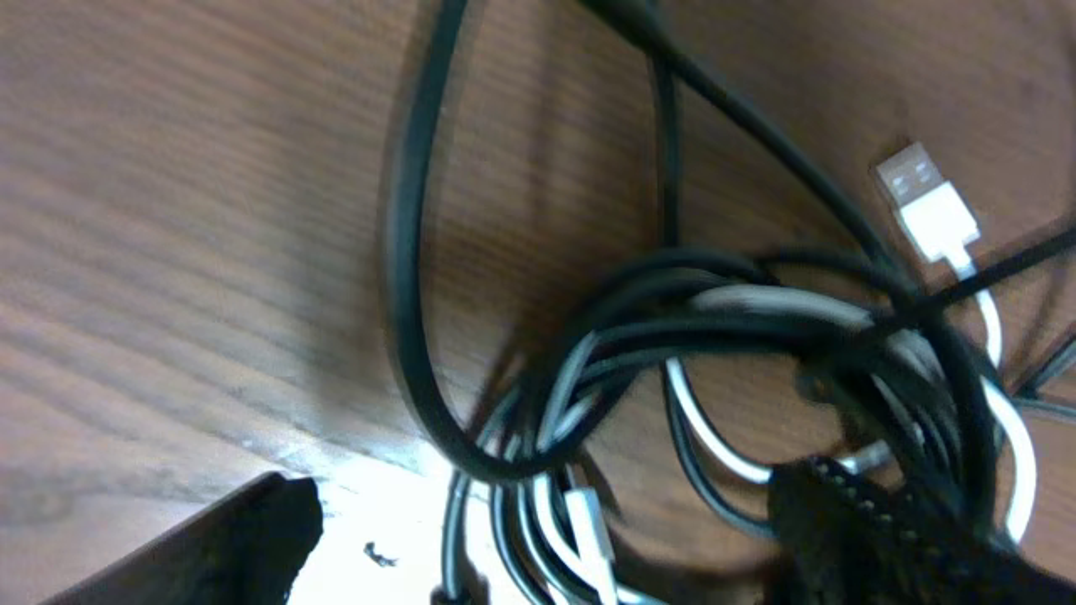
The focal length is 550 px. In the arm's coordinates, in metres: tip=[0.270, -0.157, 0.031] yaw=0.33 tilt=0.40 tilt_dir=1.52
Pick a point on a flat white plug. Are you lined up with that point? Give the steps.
Flat white plug: pixel (925, 199)
Spot straight below the gripper: (518, 441)
Offset right in the picture ~ 0.108 m
Offset up in the picture ~ 0.058 m
Picture right, in the arm's axes = (cos(yaw), sin(yaw)) = (cos(0.33), sin(0.33)) = (0.946, 0.324)
Picture up, in the arm's axes = (-sin(yaw), cos(yaw)) = (-0.324, 0.946)
Move = offset right * picture right + offset up * picture up = 0.108 * (0.946, 0.324) + 0.058 * (-0.324, 0.946) = (0.083, 0.090) m
Goal = tip + move = (0.270, -0.157) + (0.083, 0.090) = (0.353, -0.067) m
Distance to move = sqrt(0.083**2 + 0.090**2) = 0.122 m
Lined up (within 0.02 m)? 0.122 >= 0.02, so no
